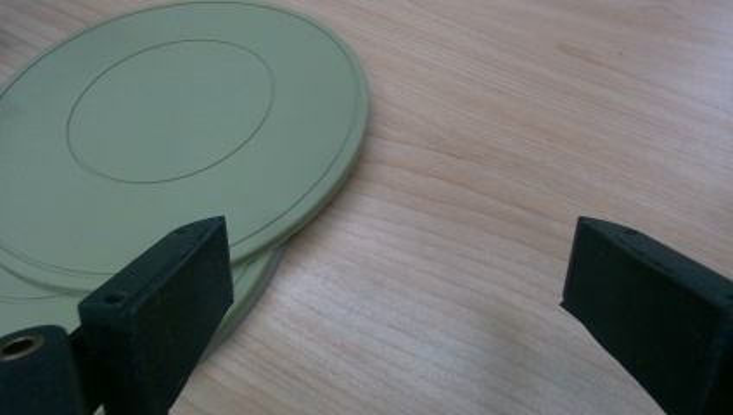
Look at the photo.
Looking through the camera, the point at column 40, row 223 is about 129mm away.
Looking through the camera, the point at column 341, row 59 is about 171mm away.
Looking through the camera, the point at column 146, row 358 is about 59mm away.
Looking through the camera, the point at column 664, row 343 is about 66mm away.
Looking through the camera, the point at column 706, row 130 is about 161mm away.
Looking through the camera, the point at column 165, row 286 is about 64mm away.
